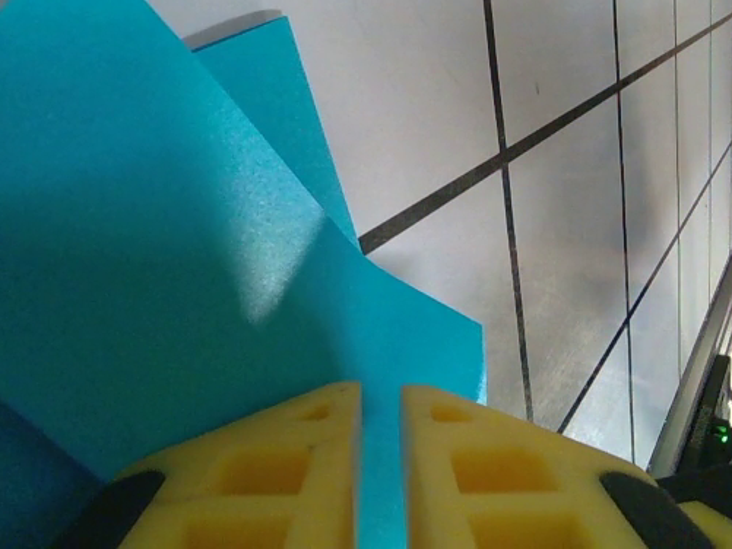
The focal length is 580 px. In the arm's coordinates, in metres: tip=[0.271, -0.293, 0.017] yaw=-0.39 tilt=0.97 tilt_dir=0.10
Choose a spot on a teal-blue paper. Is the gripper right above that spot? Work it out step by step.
Teal-blue paper: at (119, 260)
Spot straight below the gripper: (370, 410)
Offset right in the picture ≈ -0.039 m
Offset up in the picture ≈ 0.028 m
Picture right, in the arm's axes = (cos(yaw), sin(yaw)) = (cos(-0.39), sin(-0.39)) = (0.925, -0.380)
Picture up, in the arm's axes = (-sin(yaw), cos(yaw)) = (0.380, 0.925)
Move = offset right * picture right + offset up * picture up = -0.039 * (0.925, -0.380) + 0.028 * (0.380, 0.925) = (-0.025, 0.041) m
New position = tip + move = (0.271, -0.293) + (-0.025, 0.041) = (0.246, -0.252) m
Length of the move = sqrt((-0.025)^2 + 0.041^2) = 0.048 m
Lined up (within 0.02 m)? 0.048 >= 0.02, so no
